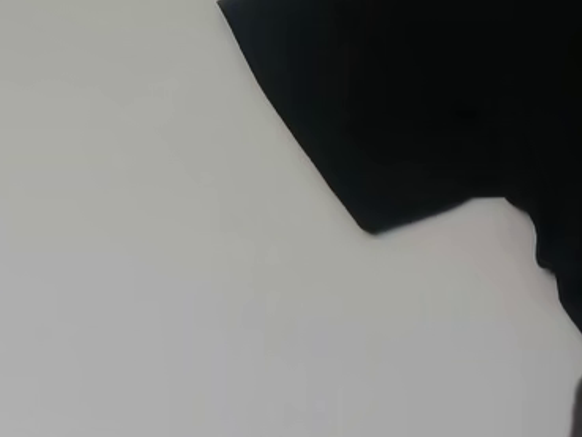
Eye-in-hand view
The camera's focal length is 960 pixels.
depth from camera for pixel [11, 26]
1: 0.54 m
2: 0.30 m
Answer:
1
Guess how far pixel [543, 63] is from the lens.
1: 0.51 m
2: 0.96 m
Answer:
1
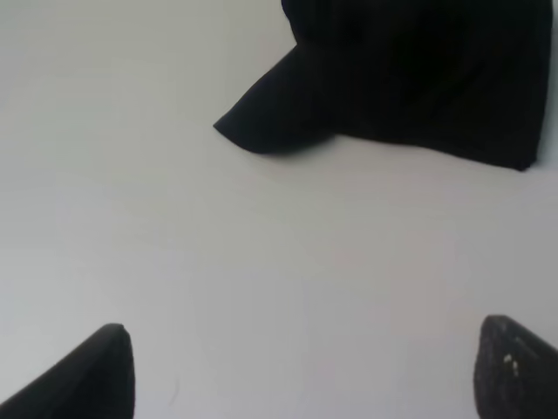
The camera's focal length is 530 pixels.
depth from camera for pixel [37, 245]
1: 0.43 m
2: 0.16 m
3: 0.10 m
4: 0.27 m
Answer:
1
Guess how far pixel [499, 202] is from the lens.
1: 0.43 m
2: 0.10 m
3: 0.20 m
Answer:
1
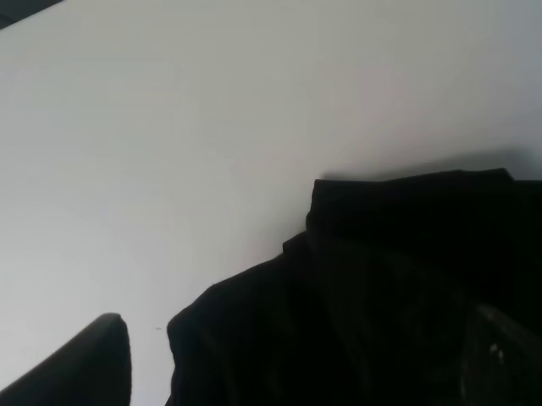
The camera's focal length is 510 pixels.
depth from camera for pixel [172, 186]
1: 0.62 m
2: 0.30 m
Answer:
2
Guess how far pixel [198, 293] is from the lens.
1: 0.06 m
2: 0.30 m
3: 0.18 m
4: 0.10 m
Answer:
2
